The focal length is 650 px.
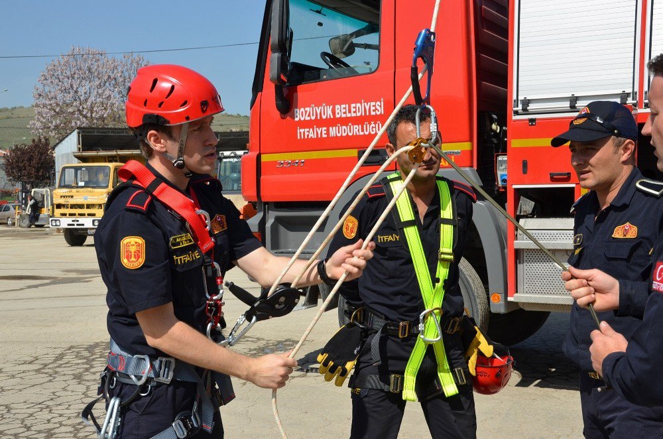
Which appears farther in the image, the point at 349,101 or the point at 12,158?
the point at 12,158

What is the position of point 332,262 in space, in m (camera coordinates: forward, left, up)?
(2.61, 0.00, -0.17)

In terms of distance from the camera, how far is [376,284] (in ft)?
9.69

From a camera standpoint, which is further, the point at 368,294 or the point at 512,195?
the point at 512,195

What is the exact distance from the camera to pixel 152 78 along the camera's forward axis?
2.26m

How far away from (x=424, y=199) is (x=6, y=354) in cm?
513

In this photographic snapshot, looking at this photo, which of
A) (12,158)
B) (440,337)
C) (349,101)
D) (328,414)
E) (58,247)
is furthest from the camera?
(12,158)

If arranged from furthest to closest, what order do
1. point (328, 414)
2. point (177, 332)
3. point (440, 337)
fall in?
1. point (328, 414)
2. point (440, 337)
3. point (177, 332)

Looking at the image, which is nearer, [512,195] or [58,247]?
[512,195]

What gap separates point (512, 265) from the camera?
4719 millimetres

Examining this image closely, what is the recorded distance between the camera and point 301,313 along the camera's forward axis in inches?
318

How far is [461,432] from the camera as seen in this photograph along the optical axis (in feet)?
9.02

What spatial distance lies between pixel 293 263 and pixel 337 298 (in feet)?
8.86

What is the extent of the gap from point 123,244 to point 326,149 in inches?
144

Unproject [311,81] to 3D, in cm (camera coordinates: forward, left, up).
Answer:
(559, 17, 119)

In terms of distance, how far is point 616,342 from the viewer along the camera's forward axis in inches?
70.1

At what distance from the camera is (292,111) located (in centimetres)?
571

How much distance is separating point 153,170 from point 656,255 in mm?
1598

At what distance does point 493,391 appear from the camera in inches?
117

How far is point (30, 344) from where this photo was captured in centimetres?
678

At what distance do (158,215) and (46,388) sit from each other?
150 inches

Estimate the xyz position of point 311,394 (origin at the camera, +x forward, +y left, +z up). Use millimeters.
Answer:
(5020, 151, -1345)

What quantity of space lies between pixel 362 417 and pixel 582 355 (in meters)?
0.95
